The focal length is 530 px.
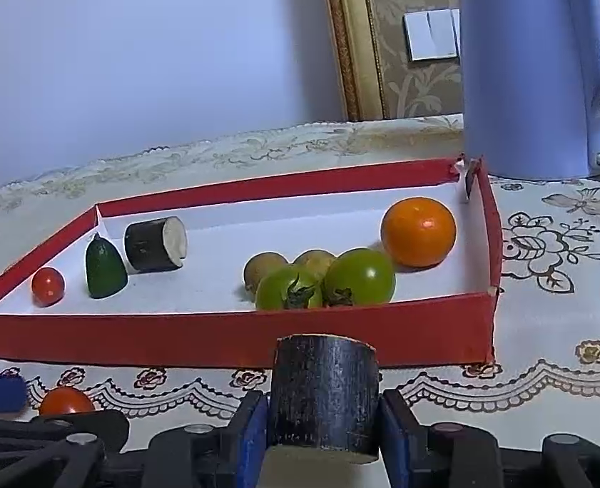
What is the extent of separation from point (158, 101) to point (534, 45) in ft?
2.764

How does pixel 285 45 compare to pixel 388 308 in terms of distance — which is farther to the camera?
pixel 285 45

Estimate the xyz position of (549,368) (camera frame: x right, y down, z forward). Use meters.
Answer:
(0.106, 0.052, 0.204)

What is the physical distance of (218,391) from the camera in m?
0.237

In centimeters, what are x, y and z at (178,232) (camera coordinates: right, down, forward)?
(-8.6, -0.8, 37.0)

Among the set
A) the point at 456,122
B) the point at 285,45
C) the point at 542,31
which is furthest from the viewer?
the point at 285,45

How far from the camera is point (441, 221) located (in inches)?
11.51

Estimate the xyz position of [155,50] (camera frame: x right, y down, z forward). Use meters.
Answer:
(-0.295, -0.397, 1.015)

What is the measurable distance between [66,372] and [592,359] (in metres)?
0.268

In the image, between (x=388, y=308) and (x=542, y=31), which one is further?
(x=542, y=31)

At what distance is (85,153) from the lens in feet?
3.596

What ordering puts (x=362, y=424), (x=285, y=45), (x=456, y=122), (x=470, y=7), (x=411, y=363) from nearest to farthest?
(x=362, y=424) < (x=411, y=363) < (x=470, y=7) < (x=456, y=122) < (x=285, y=45)

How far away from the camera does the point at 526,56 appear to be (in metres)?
0.379

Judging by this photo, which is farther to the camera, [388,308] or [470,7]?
[470,7]

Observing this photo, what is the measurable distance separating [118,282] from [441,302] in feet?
0.750

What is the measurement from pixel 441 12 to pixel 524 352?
82.4 centimetres

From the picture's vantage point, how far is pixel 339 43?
908 millimetres

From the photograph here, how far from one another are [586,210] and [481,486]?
32.3 cm

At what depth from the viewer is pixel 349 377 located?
5.02 inches

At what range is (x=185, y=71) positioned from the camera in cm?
103.1

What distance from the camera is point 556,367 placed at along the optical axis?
20.3 centimetres

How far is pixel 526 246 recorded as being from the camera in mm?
307

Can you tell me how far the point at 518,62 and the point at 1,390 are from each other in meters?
0.420
